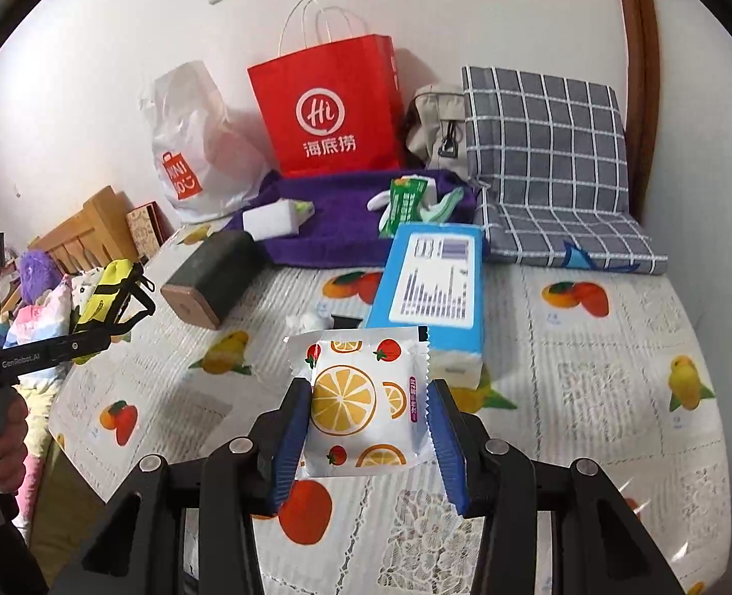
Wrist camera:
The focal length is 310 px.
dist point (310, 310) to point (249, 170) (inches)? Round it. Roughly 14 in.
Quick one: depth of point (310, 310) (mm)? It's about 344 mm away.
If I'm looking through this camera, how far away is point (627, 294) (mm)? That's 270 mm.
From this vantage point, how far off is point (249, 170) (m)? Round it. Its depth is about 0.53 m.
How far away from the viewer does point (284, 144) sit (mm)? Its depth is about 507 mm.
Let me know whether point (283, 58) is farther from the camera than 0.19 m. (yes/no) yes
